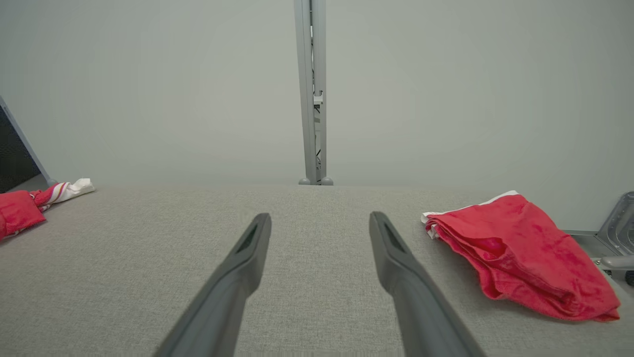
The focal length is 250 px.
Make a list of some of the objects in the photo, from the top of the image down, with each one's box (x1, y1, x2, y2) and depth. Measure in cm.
grey metal post: [294, 0, 319, 184]; 65.0 cm
grey metal post: [312, 0, 333, 185]; 60.8 cm
red folded cloth: [422, 191, 620, 321]; 25.4 cm

